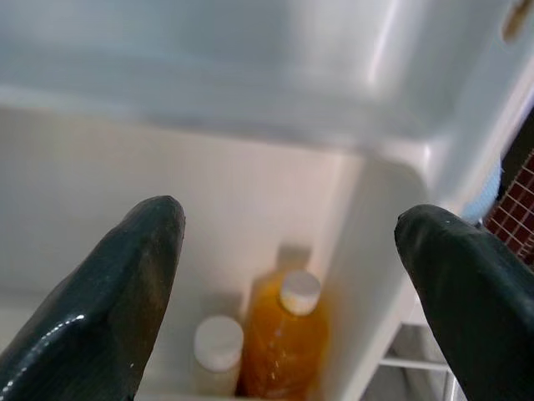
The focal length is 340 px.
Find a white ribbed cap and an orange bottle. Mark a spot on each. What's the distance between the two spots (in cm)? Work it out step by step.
White ribbed cap: at (218, 347), depth ≈ 25.5 cm
Orange bottle: at (286, 334), depth ≈ 25.2 cm
Gap in the image plane ≈ 5.3 cm
Depth gap = 25.5 - 25.2 = 0.3 cm
Distance = sqrt(gap in the image plane^2 + depth gap^2) = sqrt(5.3^2 + 0.3^2) = 5.3 cm
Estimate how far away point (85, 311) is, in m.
0.055
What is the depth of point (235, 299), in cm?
30.1
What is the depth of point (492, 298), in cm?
6.3
